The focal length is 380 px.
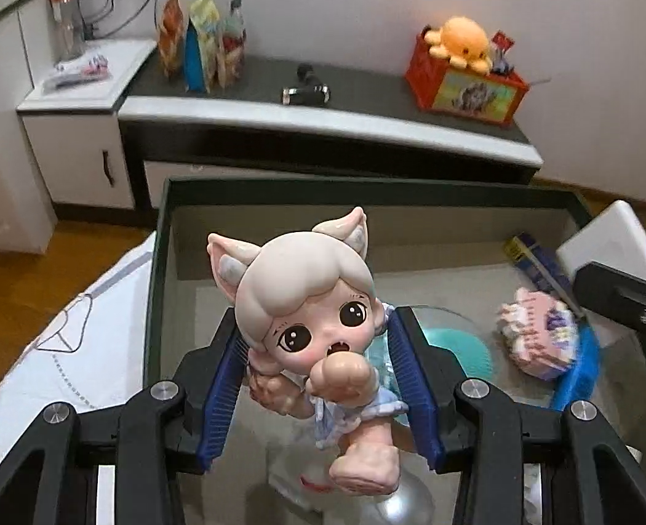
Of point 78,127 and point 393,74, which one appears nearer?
point 78,127

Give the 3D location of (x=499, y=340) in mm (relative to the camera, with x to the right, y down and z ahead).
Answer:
(109, 51, 216)

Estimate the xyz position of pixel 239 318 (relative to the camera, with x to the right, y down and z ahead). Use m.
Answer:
(-0.021, 0.015, 0.095)

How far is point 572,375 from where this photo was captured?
0.19 m

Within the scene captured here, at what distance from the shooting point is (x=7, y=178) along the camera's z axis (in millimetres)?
698

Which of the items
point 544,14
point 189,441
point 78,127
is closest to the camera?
point 189,441

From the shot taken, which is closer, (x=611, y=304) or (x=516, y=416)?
(x=516, y=416)

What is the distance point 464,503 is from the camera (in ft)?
0.18

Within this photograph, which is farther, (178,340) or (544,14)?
(544,14)

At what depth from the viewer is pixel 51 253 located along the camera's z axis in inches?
37.28

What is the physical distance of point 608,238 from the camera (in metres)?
0.12

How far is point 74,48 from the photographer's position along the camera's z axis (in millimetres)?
789

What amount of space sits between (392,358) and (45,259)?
3.903 feet

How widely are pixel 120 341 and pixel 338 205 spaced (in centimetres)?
13.7

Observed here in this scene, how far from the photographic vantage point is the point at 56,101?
69.5 cm

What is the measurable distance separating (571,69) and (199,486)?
1.59m

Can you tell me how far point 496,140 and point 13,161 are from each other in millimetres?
1339

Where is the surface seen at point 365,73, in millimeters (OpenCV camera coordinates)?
(133, -577, 1060)

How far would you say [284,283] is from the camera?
9.1 centimetres

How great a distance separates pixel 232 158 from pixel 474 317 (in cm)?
80.1

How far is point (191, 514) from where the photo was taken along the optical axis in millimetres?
133

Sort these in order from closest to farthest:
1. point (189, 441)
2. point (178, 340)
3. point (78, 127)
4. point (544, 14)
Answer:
point (189, 441) → point (178, 340) → point (78, 127) → point (544, 14)

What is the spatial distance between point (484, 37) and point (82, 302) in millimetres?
1068
